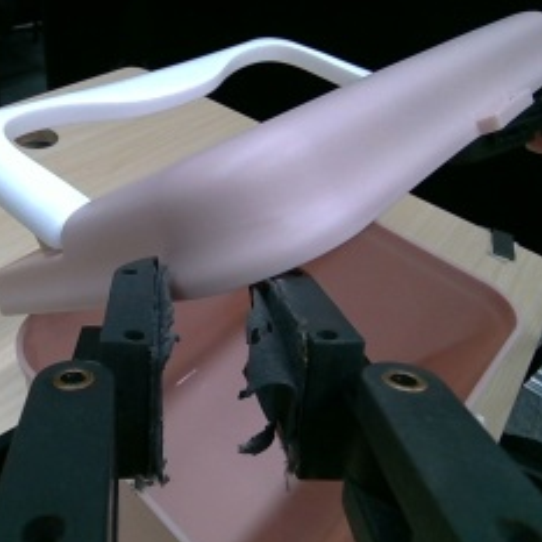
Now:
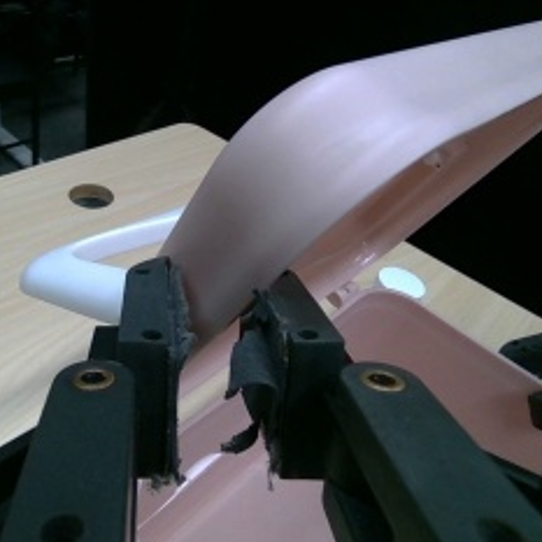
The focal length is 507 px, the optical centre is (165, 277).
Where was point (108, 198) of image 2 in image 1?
[53, 140]
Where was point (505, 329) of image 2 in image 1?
[434, 232]
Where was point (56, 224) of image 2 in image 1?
hidden
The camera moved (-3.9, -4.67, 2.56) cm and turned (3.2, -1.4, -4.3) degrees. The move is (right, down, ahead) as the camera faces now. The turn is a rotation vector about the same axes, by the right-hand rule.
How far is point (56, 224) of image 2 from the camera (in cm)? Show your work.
Same point in image 1: hidden, so can't triangulate
Depth by eye ≈ 51.1 cm
